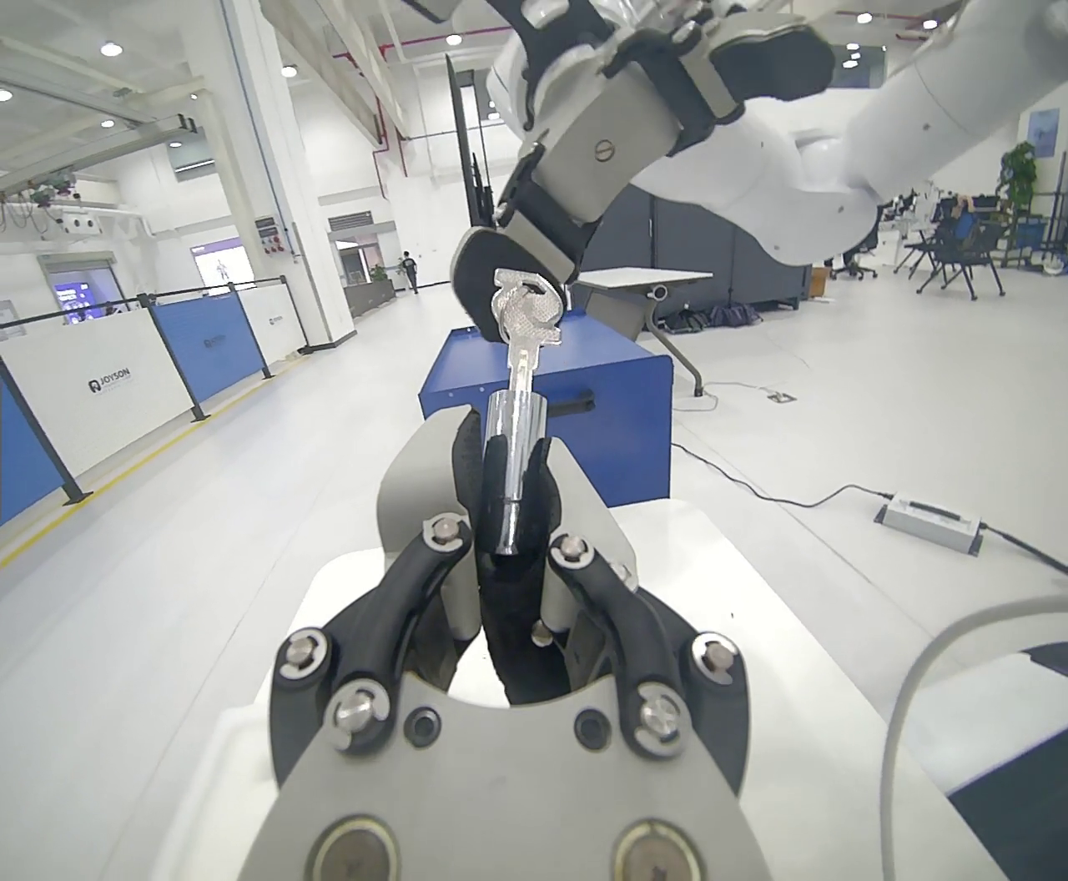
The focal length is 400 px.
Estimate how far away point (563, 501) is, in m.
0.099
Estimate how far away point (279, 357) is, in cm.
518.9
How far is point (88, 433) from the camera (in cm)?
263.4
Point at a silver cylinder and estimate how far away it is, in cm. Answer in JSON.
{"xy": [517, 414], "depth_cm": 11.9}
